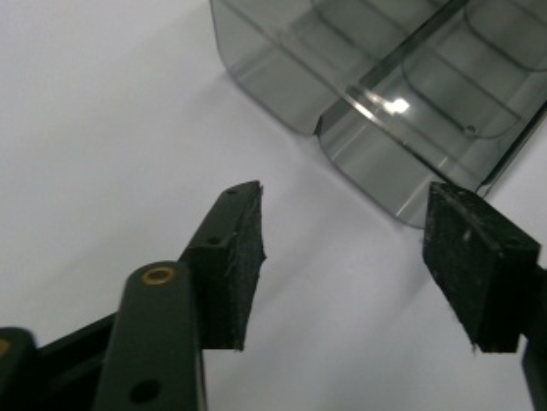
> What's the depth to the point at 400,286? A rough figure will do. Reply in plain English.
In this image, the depth of the point at 400,286 is roughly 6 inches.
> From this vantage point, how far off is the point at 462,101? A rough figure will do. Reply in plain English.
The point at 462,101 has a depth from the camera of 7 inches.
> Depth estimate for the point at 33,197, please. A rough figure will do. Reply in plain English.
The camera sees the point at 33,197 at a depth of 6 inches.
> If I drew a straight line from the point at 462,101 to the point at 226,151, how long would it be? A rough figure will do. Reply in plain English.
The distance from the point at 462,101 to the point at 226,151 is 5 inches.
> What's the camera's distance to the point at 450,60? A rough figure will do. Reply in plain English.
Measured from the camera, the point at 450,60 is 7 inches away.
> Along the viewing direction, how far away is the point at 240,137? A rough figure will do. Reply in plain English.
The depth of the point at 240,137 is 7 inches.
